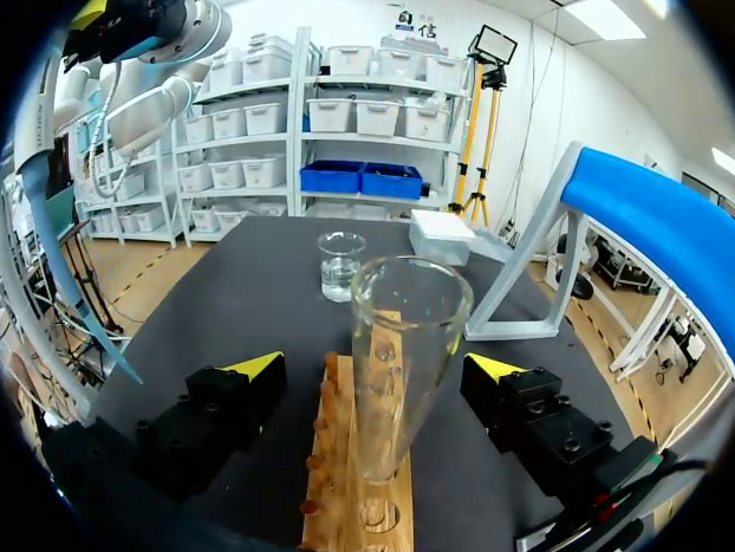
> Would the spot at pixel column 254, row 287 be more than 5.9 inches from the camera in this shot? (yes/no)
yes
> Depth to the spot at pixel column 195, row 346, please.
10.0 inches
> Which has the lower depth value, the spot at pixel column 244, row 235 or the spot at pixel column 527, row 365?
the spot at pixel column 527, row 365
